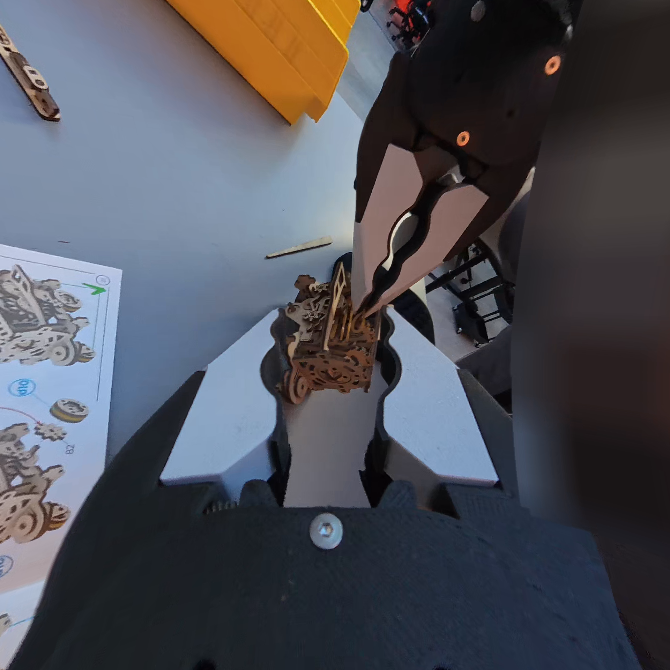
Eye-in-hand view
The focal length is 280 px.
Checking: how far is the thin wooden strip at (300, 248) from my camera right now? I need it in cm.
29.1 centimetres.

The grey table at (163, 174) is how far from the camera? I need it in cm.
21.6 centimetres.

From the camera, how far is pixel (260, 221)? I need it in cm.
26.9 centimetres.

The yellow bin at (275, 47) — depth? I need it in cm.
29.4 centimetres.

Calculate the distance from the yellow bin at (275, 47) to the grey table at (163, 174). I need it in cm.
20.6 centimetres.

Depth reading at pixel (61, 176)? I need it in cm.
16.9 centimetres.

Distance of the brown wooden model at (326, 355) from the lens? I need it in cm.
18.0 centimetres.

